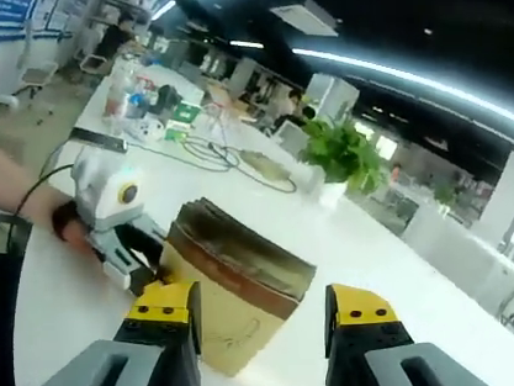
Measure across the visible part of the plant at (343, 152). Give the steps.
Physical size ~ 22.3 cm
Opposite edges: (335, 182), (352, 122)
Apparent size = sqrt((352 - 335)**2 + (182 - 122)**2) = 62 px
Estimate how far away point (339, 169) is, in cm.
86.4
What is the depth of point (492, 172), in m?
3.882
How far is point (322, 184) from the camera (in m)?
0.936
